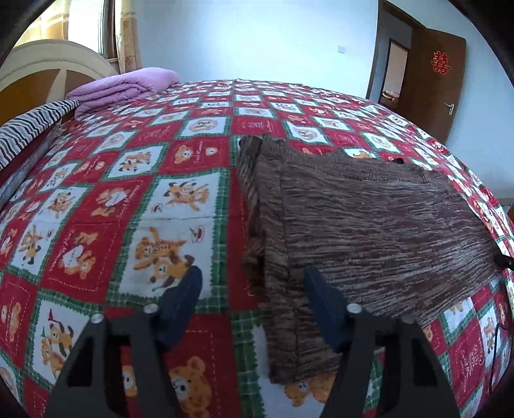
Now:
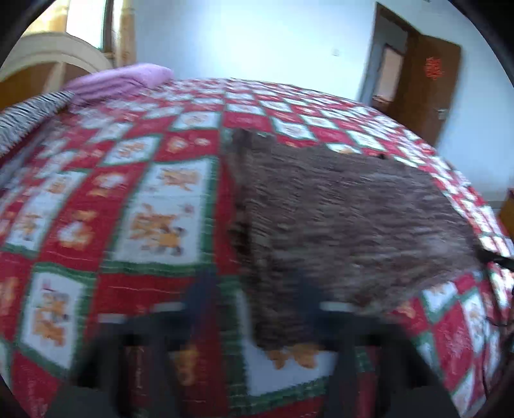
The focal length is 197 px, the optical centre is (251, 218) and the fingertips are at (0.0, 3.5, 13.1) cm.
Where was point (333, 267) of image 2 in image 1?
[354, 290]
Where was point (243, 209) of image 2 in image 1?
[258, 234]
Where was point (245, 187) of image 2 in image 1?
[260, 201]
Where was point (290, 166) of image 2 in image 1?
[306, 176]
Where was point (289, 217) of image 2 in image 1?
[307, 234]
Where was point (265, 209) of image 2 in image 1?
[282, 227]
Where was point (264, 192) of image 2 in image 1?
[280, 207]
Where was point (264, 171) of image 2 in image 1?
[280, 182]
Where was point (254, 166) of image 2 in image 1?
[269, 176]
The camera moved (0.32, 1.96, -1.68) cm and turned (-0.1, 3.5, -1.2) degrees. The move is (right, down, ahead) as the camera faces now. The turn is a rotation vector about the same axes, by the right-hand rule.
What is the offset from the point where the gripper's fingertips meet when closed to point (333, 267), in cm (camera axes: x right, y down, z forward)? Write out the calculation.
Same point in image 1: (354, 290)
Lens distortion: too large to triangulate
Depth: about 14.4 cm
Right of the camera: about 6.6 cm
Down from the camera: about 3.9 cm
Offset = (right, down, depth) - fingertips = (6.6, 3.9, 14.4) - (0.0, 3.5, 13.1) = (6.6, 0.4, 1.3) cm
Between the fingers? no
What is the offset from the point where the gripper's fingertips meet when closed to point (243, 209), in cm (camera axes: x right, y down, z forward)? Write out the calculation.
Same point in image 1: (258, 234)
Lens distortion: small
With the camera's turn undone = (258, 234) rotated by (0.1, -3.5, 1.2) degrees = (246, 234)
Disparity in y = 234 - 209 = 25 px
Pixels from centre = 234 - 218 = 16 px
Depth = (focal length * move down - pixels from centre * move ahead) / disparity = (197 * 1.96 - 16 * (-1.68)) / 25 = (386.12 - (-26.88)) / 25 = 413 / 25 = 16.5 cm
Right of the camera = (x - centre x) * depth / focal length = (243 - 251) * 16.5 / 197 = -0.7 cm
Down from the camera = (y - centre y) * depth / focal length = (209 - 218) * 16.5 / 197 = -0.8 cm
Offset = (right, down, depth) - fingertips = (-0.7, -0.8, 16.5) - (0.0, 3.5, 13.1) = (-0.7, -4.3, 3.4) cm
Between the fingers? no
